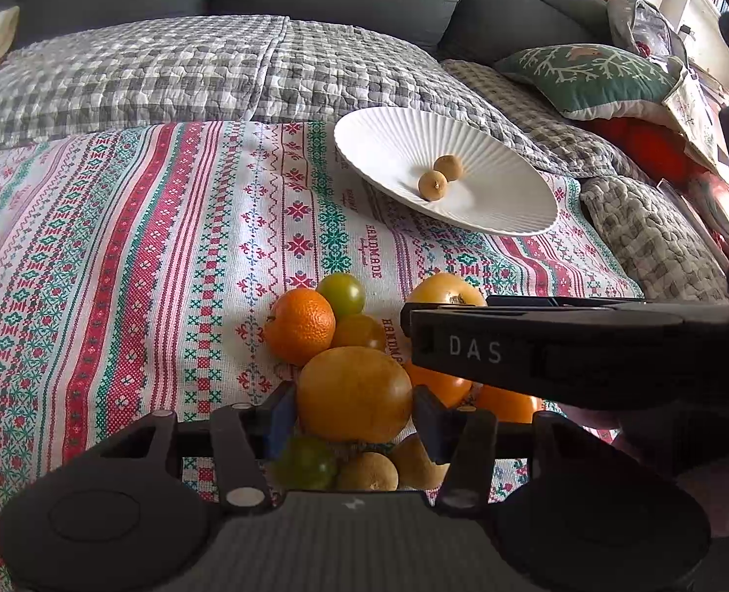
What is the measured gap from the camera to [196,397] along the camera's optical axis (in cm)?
15.3

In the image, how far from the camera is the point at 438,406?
11.4cm

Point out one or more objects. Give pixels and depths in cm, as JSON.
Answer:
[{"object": "yellow-orange fruit", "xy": [354, 393], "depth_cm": 12.8}]

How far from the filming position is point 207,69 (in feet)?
0.99

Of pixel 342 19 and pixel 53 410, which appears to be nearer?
pixel 53 410

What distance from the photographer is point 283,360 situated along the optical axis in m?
0.18

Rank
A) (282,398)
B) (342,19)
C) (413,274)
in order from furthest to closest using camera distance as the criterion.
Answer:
(342,19) > (413,274) > (282,398)

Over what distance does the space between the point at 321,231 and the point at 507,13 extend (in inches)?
34.48

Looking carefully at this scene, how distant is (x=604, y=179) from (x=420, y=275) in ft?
1.13

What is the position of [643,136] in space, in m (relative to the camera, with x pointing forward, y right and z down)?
(0.464, 0.501, -0.289)

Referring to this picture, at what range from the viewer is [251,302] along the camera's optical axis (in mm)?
197

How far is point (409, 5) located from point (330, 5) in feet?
0.58

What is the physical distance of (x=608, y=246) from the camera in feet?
1.21

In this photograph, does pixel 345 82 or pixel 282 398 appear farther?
pixel 345 82

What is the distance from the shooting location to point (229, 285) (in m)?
0.20

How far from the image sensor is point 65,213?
0.21m

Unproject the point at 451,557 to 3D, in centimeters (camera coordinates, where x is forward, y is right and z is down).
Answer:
(4.5, 1.4, 4.0)

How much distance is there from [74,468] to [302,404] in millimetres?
89
